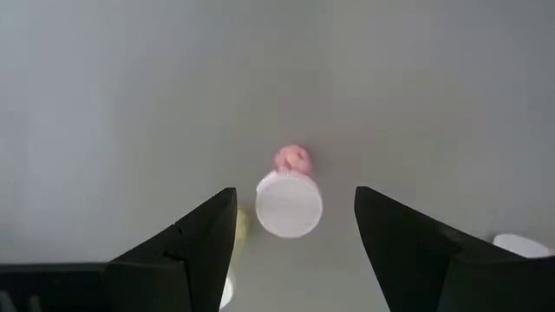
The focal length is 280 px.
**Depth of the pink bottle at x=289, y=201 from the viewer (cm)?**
Approx. 11.2 centimetres.

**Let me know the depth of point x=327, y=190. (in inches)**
Approx. 6.9 inches.

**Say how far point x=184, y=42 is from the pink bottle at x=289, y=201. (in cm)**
Approx. 10.8 centimetres.

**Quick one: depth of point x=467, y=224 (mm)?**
Approx. 174 millimetres.

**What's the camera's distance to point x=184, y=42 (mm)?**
Approx. 156 millimetres.

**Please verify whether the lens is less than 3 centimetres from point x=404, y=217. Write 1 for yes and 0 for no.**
0

